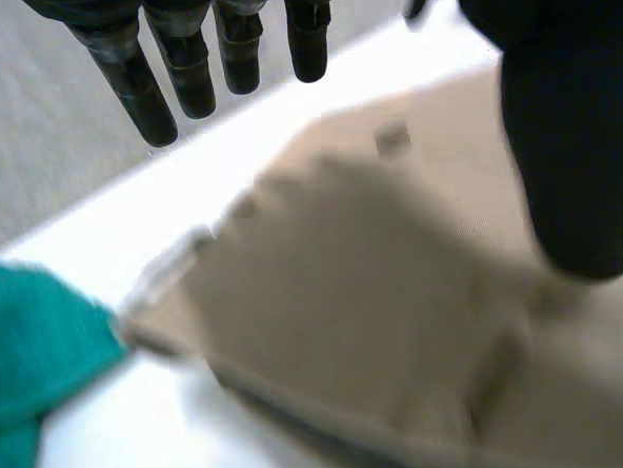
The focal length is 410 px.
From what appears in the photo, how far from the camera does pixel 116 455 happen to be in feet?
0.684

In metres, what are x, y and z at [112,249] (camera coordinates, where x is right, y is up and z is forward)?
(-0.197, -0.015, 0.411)

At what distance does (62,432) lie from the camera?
23.0 cm

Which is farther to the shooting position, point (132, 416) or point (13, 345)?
point (13, 345)

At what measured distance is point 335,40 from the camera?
72.9 centimetres

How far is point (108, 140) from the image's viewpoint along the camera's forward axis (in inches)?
23.96

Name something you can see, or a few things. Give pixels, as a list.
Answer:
- tan cloth (363, 299)

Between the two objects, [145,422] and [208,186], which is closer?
[145,422]

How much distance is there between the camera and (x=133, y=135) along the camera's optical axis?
2.037 feet

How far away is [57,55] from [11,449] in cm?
51.0

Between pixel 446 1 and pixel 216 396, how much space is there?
762mm

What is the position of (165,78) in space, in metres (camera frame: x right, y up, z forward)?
(-0.216, 0.230, 0.617)

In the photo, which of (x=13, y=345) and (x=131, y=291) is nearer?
(x=13, y=345)

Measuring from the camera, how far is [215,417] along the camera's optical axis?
206 mm

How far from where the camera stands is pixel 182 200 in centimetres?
43.8

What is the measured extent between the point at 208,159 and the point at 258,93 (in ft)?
0.746

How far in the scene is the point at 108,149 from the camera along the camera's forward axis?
61.2 centimetres

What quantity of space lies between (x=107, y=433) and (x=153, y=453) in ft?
0.116
